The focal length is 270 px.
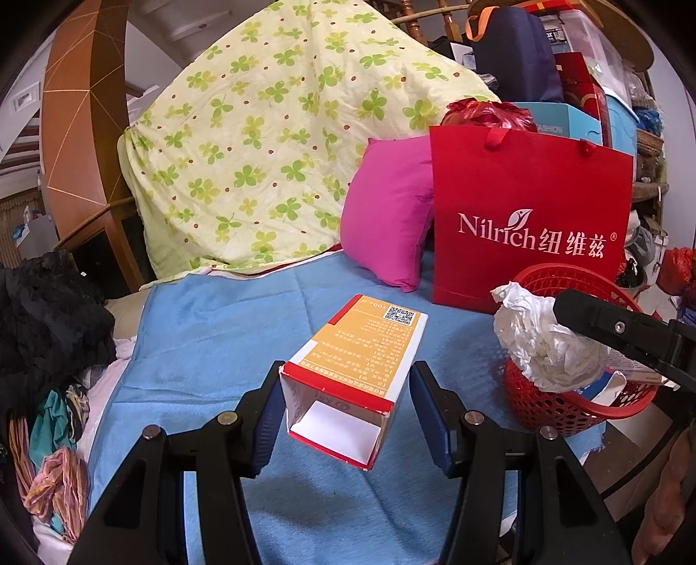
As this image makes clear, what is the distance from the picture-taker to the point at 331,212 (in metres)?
0.987

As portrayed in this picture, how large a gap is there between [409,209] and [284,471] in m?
0.503

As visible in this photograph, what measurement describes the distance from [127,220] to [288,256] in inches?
30.15

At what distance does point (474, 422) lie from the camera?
0.235 ft

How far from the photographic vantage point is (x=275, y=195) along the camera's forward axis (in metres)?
0.974

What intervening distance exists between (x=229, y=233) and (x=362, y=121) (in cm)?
60.9

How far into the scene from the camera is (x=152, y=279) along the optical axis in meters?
0.994

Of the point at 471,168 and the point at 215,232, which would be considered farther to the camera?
the point at 215,232

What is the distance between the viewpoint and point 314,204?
984mm

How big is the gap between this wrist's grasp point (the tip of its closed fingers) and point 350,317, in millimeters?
26

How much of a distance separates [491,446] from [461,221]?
1.238ft

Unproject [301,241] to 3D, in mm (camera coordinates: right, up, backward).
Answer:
(-166, 206, -942)

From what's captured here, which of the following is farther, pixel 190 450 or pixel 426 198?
pixel 426 198

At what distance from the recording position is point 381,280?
0.609 metres

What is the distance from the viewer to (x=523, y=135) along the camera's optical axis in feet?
0.757

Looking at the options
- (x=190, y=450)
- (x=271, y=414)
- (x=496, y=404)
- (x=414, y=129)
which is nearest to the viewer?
(x=190, y=450)

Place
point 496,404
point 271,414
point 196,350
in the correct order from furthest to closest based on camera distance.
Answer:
point 196,350 → point 496,404 → point 271,414

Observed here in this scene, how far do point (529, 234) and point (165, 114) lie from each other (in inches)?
52.43

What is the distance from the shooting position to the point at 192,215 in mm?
867

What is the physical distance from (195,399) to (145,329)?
38.5 cm

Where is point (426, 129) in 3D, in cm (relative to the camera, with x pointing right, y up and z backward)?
(20.9, 44.6, -58.3)

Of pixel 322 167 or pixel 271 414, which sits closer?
pixel 271 414

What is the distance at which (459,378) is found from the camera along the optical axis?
0.342 metres

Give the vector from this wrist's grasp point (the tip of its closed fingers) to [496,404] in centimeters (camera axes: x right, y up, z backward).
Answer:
(19.6, -10.4, -16.1)

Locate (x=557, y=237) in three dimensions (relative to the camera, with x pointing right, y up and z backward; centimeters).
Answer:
(29.4, 8.5, -28.1)

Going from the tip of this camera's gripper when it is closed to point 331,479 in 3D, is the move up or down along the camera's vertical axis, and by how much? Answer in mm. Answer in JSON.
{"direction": "down", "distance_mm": 169}

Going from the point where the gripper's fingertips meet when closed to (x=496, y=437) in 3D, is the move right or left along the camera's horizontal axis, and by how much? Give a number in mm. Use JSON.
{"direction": "right", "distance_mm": 45}
